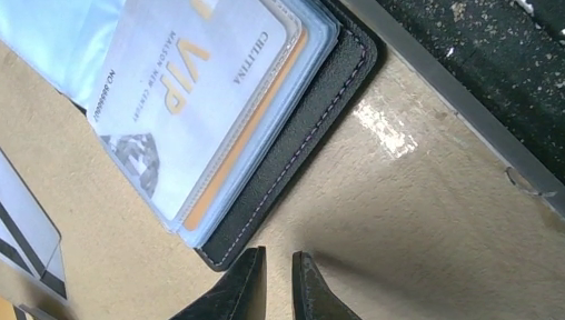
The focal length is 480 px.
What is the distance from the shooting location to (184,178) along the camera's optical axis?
16.1cm

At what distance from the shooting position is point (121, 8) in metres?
0.16

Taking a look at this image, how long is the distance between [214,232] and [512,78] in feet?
0.34

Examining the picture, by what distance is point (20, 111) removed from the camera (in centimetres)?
23.9

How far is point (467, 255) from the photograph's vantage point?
12.1 cm

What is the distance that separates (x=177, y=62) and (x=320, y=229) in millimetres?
67

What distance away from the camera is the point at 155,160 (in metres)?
0.17

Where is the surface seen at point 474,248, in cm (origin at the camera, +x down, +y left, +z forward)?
(2.3, -4.9, 12.0)

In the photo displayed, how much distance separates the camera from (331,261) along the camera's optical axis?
0.15 metres

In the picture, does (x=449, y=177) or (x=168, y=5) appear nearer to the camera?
(x=449, y=177)

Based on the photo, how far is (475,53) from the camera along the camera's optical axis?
0.12m

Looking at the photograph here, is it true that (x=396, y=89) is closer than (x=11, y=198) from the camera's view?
Yes

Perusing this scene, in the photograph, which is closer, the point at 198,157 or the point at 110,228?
the point at 198,157

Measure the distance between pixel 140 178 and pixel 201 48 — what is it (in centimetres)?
5.9

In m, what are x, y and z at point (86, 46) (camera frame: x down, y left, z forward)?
(-0.041, 0.071, 0.177)

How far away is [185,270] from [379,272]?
0.09m

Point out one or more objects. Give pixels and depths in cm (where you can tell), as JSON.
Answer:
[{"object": "clear pocket", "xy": [180, 100]}, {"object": "holder", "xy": [303, 111], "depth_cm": 13.3}]

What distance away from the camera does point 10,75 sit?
0.23 meters
